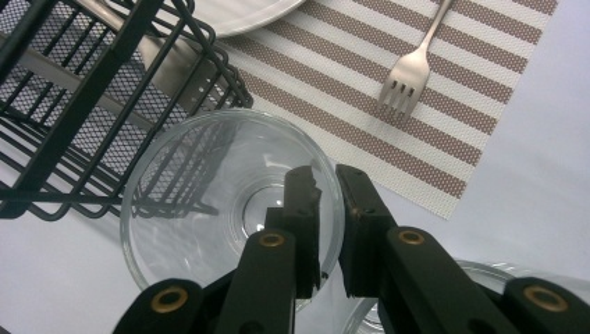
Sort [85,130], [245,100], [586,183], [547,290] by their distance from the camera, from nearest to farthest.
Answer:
[547,290], [245,100], [586,183], [85,130]

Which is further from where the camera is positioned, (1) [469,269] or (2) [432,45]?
(2) [432,45]

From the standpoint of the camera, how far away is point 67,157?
20.9 cm

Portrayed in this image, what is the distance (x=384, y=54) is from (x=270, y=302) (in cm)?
18.9

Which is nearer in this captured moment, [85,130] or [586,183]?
[586,183]

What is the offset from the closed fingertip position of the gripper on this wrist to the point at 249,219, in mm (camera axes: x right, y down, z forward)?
(-36, 25, 72)

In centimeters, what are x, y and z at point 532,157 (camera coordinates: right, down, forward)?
(14.4, -0.6, 18.3)

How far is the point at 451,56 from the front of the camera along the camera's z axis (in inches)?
7.74

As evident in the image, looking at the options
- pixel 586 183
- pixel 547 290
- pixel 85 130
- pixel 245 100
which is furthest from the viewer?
pixel 85 130

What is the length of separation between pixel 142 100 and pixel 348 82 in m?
0.143

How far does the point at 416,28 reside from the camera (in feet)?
0.661

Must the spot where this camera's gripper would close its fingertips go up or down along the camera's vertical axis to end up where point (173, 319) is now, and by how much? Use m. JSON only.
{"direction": "down", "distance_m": 0.019}

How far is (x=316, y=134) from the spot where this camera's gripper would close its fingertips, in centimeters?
9.0

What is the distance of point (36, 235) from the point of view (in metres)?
0.207

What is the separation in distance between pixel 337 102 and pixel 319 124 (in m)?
0.019

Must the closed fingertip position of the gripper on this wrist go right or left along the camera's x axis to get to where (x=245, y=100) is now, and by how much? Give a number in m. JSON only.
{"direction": "left", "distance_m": 0.034}

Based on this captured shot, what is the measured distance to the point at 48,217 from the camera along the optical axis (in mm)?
87

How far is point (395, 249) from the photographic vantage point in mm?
65

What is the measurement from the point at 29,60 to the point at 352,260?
0.137 metres

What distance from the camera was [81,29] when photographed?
22.5cm

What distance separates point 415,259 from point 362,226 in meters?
0.017

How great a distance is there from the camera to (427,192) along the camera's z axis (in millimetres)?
185

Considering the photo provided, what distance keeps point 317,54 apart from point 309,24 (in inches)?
0.93

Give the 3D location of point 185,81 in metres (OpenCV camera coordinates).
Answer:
(-0.040, -0.032, 0.111)

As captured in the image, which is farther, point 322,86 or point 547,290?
point 322,86

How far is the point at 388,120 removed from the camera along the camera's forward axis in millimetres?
194

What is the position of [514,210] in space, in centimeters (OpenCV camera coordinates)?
(13.1, 2.6, 17.9)
